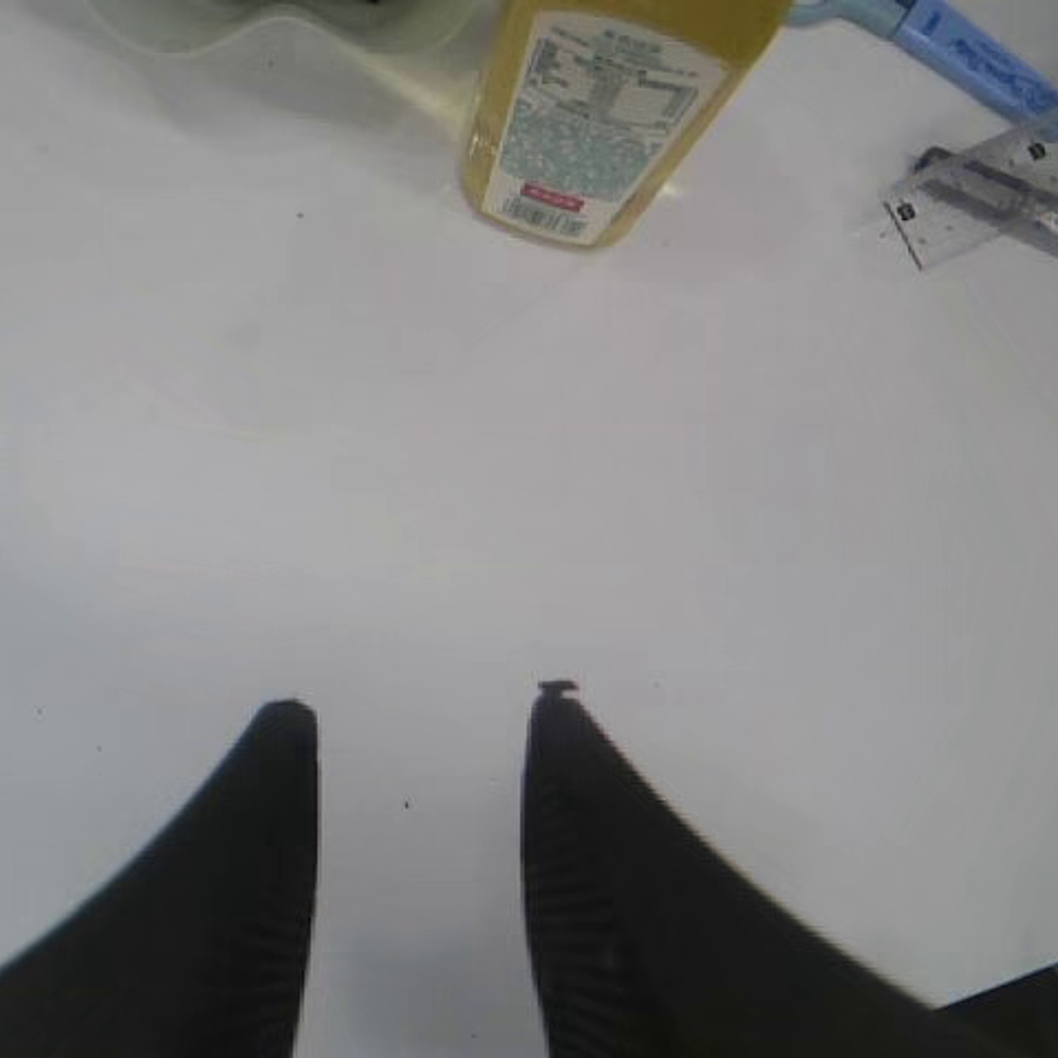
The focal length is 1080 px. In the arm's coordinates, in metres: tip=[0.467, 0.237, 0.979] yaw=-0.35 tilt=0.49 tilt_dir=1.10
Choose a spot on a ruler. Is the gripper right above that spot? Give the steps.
Ruler: pixel (1021, 186)
Where the gripper would land: (364, 677)
Gap right in the picture ≈ 0.207 m
Gap up in the picture ≈ 0.159 m
Picture right, in the arm's axes = (cos(yaw), sin(yaw)) = (cos(-0.35), sin(-0.35)) = (0.939, -0.343)
Picture up, in the arm's axes = (-sin(yaw), cos(yaw)) = (0.343, 0.939)
Move = gap right * picture right + gap up * picture up = 0.207 * (0.939, -0.343) + 0.159 * (0.343, 0.939) = (0.249, 0.078) m
Goal = tip + move = (0.467, 0.237) + (0.249, 0.078) = (0.716, 0.315) m
Length of the move = sqrt(0.249^2 + 0.078^2) = 0.261 m
Lined up (within 0.02 m)? 0.261 >= 0.02, so no
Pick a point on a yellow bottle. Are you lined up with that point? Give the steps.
Yellow bottle: pixel (600, 89)
Where the gripper would land: (364, 677)
Gap right in the picture ≈ 0.050 m
Gap up in the picture ≈ 0.141 m
Picture right, in the arm's axes = (cos(yaw), sin(yaw)) = (cos(-0.35), sin(-0.35)) = (0.939, -0.343)
Picture up, in the arm's axes = (-sin(yaw), cos(yaw)) = (0.343, 0.939)
Move = gap right * picture right + gap up * picture up = 0.050 * (0.939, -0.343) + 0.141 * (0.343, 0.939) = (0.095, 0.115) m
Goal = tip + move = (0.467, 0.237) + (0.095, 0.115) = (0.562, 0.352) m
Length of the move = sqrt(0.095^2 + 0.115^2) = 0.149 m
Lined up (within 0.02 m)? 0.149 >= 0.02, so no
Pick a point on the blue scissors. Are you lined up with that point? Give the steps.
Blue scissors: pixel (986, 65)
Where the gripper would land: (364, 677)
Gap right in the picture ≈ 0.200 m
Gap up in the picture ≈ 0.201 m
Picture right, in the arm's axes = (cos(yaw), sin(yaw)) = (cos(-0.35), sin(-0.35)) = (0.939, -0.343)
Picture up, in the arm's axes = (-sin(yaw), cos(yaw)) = (0.343, 0.939)
Move = gap right * picture right + gap up * picture up = 0.200 * (0.939, -0.343) + 0.201 * (0.343, 0.939) = (0.257, 0.120) m
Goal = tip + move = (0.467, 0.237) + (0.257, 0.120) = (0.724, 0.357) m
Length of the move = sqrt(0.257^2 + 0.120^2) = 0.284 m
Lined up (within 0.02 m)? 0.284 >= 0.02, so no
